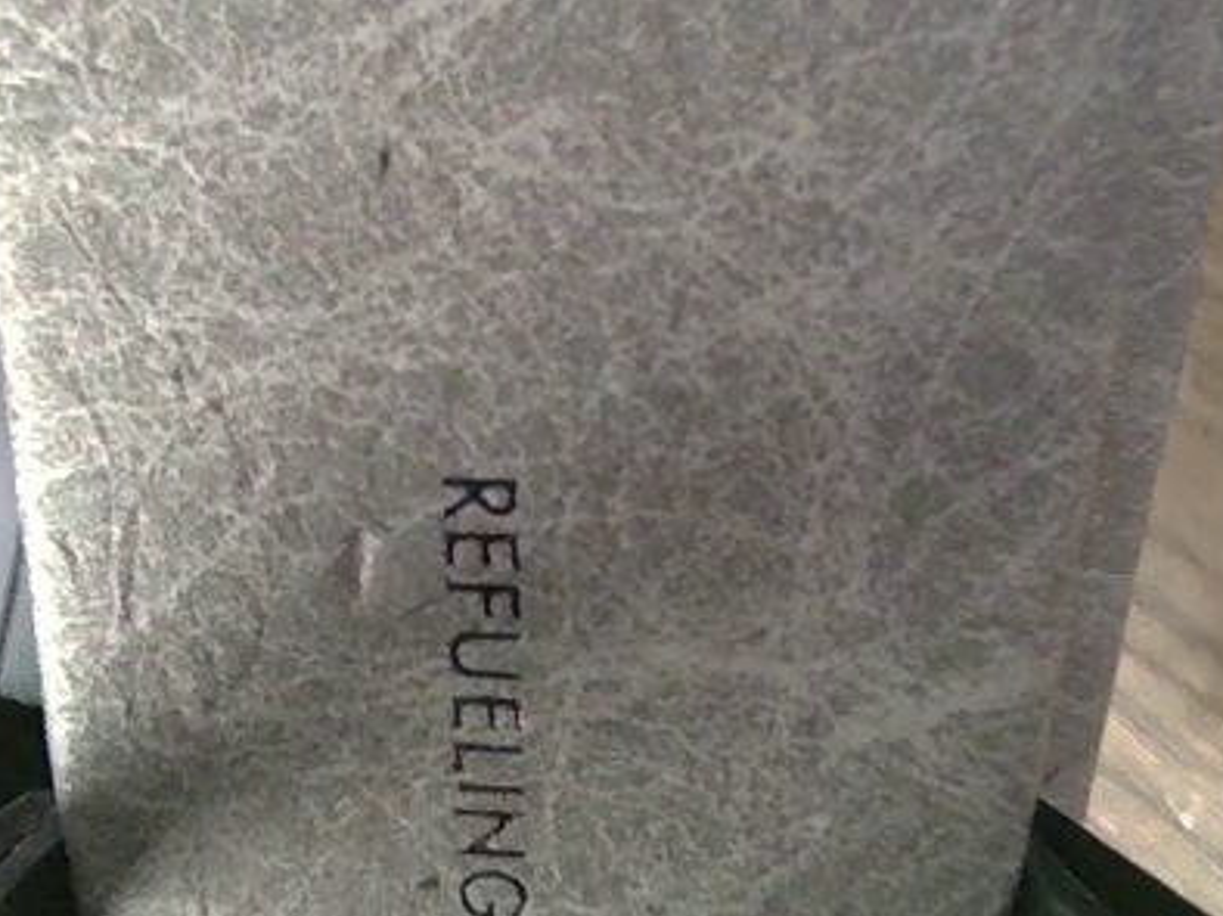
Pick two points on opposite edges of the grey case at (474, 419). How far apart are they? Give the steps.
Actual span ≈ 7.0 cm
Endpoints: (13, 419), (1162, 419)
Span in pixels = 1162 − 13 = 1149 px
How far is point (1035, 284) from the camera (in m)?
0.066
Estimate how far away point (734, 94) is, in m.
0.064
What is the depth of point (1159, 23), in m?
0.063
